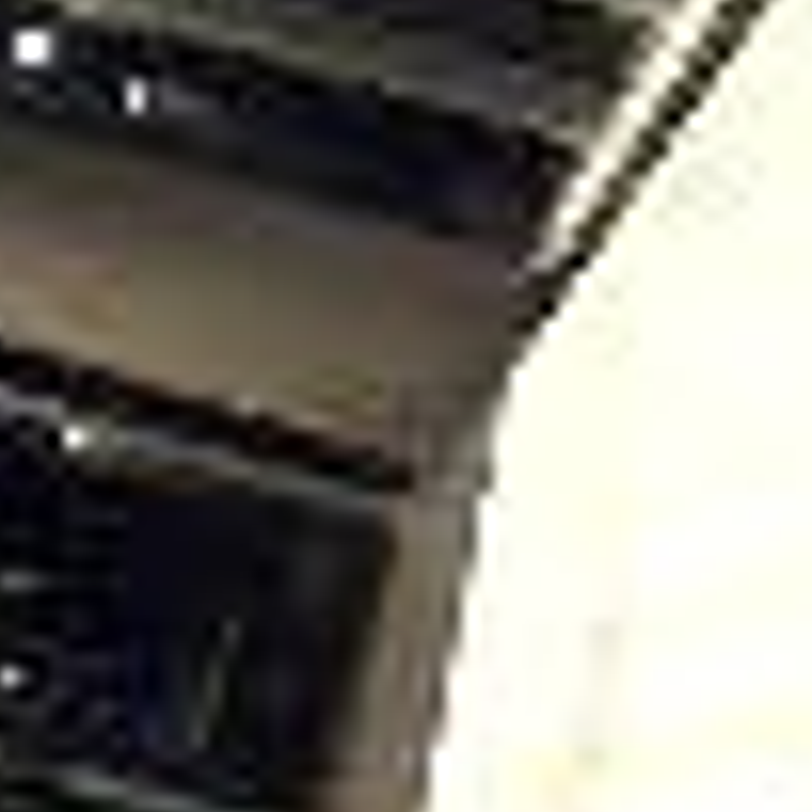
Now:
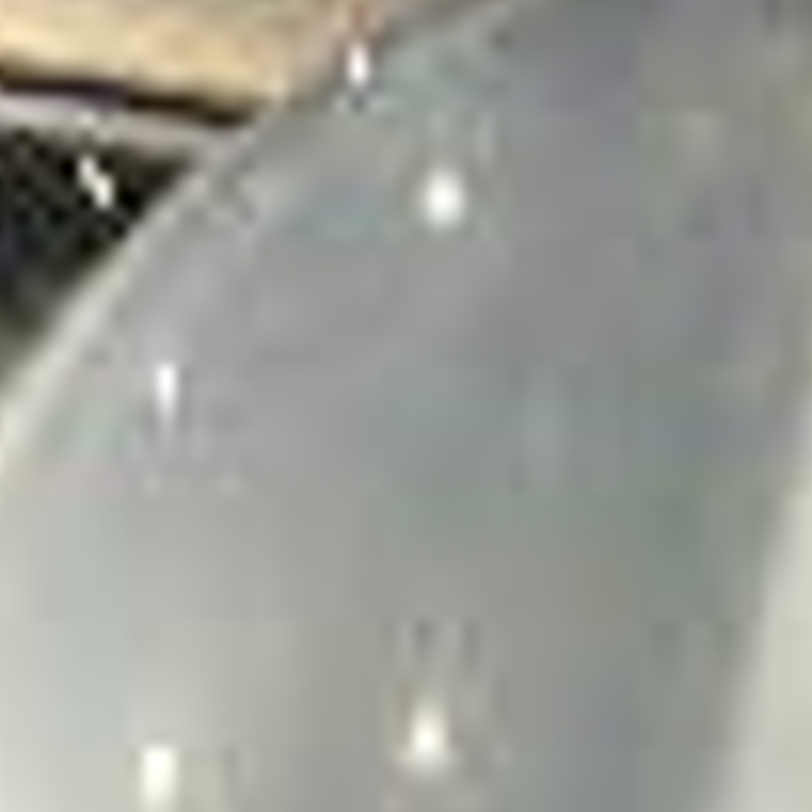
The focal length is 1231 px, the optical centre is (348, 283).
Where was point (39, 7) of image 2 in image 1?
out of view
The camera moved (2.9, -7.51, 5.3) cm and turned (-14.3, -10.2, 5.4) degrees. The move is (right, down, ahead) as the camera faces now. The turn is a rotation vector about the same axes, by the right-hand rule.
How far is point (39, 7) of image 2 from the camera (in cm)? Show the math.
Match in image 1: out of view, so can't triangulate
Estimated depth ≈ 252.6 cm
